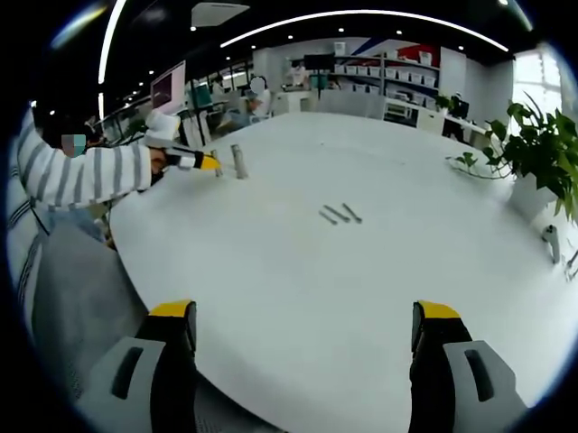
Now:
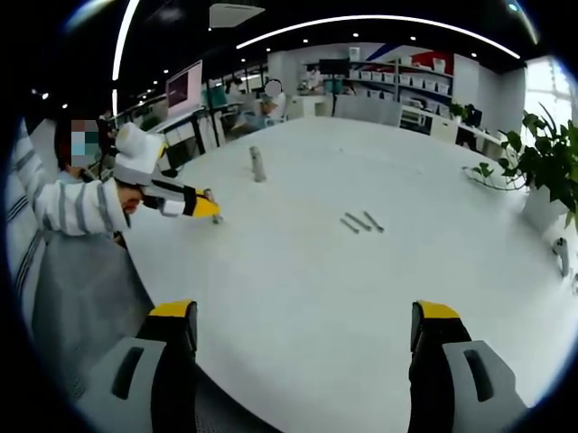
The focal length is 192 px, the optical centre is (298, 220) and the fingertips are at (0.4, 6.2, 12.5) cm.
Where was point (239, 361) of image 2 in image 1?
[237, 360]
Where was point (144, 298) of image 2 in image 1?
[136, 301]
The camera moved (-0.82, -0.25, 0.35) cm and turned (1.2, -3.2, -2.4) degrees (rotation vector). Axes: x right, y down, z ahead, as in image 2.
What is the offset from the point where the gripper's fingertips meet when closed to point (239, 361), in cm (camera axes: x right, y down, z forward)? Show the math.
In image 1: (237, 360)
Lens distortion: too large to triangulate
Depth ~ 14.1 cm
Right of the camera ~ -5.7 cm
Down from the camera ~ 13.6 cm
Offset = (right, down, depth) - fingertips = (-5.7, 13.6, 14.1) - (0.4, 6.2, 12.5) = (-6.1, 7.4, 1.6) cm
Between the fingers? no
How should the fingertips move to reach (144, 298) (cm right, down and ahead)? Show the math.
In image 1: (136, 301)
Lens distortion: too large to triangulate
Depth ~ 19.9 cm
Right of the camera ~ -23.2 cm
Down from the camera ~ 11.8 cm
Offset = (right, down, depth) - fingertips = (-23.2, 11.8, 19.9) - (0.4, 6.2, 12.5) = (-23.6, 5.6, 7.4) cm
Between the fingers? no
